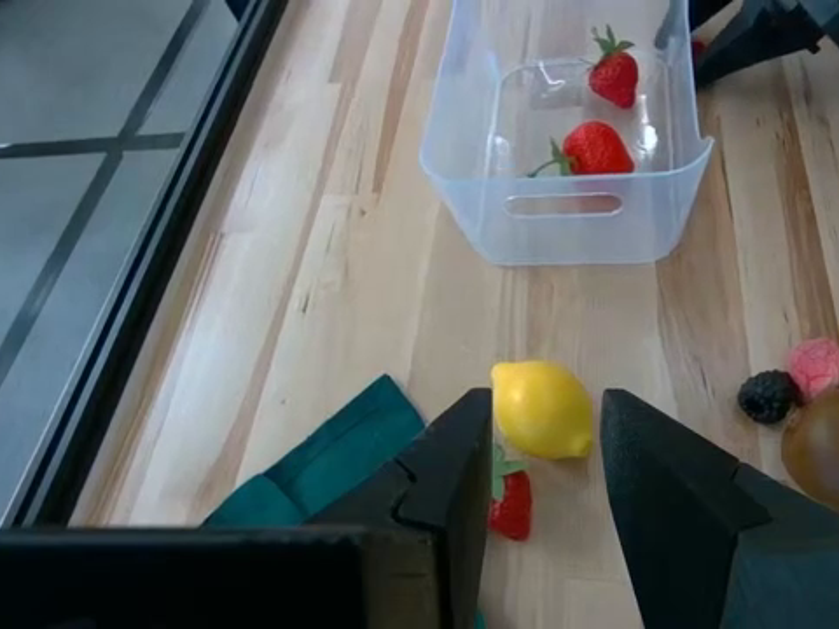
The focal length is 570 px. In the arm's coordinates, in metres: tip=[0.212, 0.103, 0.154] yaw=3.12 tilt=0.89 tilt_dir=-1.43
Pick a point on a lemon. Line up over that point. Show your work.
Lemon: at (542, 400)
Going straight down, the gripper lands at: (605, 549)
Gap right in the image ≈ -0.021 m
Gap up in the image ≈ 0.061 m
Image right, in the arm's axes = (cos(yaw), sin(yaw)) = (cos(3.12), sin(3.12)) = (-1.000, 0.022)
Image up, in the arm's axes = (-sin(yaw), cos(yaw)) = (-0.022, -1.000)
Move = gap right * image right + gap up * image up = -0.021 * (-1.000, 0.022) + 0.061 * (-0.022, -1.000) = (0.020, -0.061) m
Target = tip + move = (0.212, 0.103) + (0.020, -0.061) = (0.232, 0.042) m
Distance to move = sqrt(0.020^2 + (-0.061)^2) = 0.064 m
Lined up before the move (within 0.02 m)? 0.064 >= 0.02, so no
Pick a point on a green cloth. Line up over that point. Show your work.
Green cloth: at (374, 427)
Going straight down, the gripper lands at: (605, 549)
Gap right in the image ≈ -0.115 m
Gap up in the image ≈ 0.064 m
Image right, in the arm's axes = (cos(yaw), sin(yaw)) = (cos(3.12), sin(3.12)) = (-1.000, 0.022)
Image up, in the arm's axes = (-sin(yaw), cos(yaw)) = (-0.022, -1.000)
Move = gap right * image right + gap up * image up = -0.115 * (-1.000, 0.022) + 0.064 * (-0.022, -1.000) = (0.114, -0.067) m
Target = tip + move = (0.212, 0.103) + (0.114, -0.067) = (0.326, 0.036) m
Distance to move = sqrt(0.114^2 + (-0.067)^2) = 0.132 m
Lined up before the move (within 0.02 m)? 0.132 >= 0.02, so no
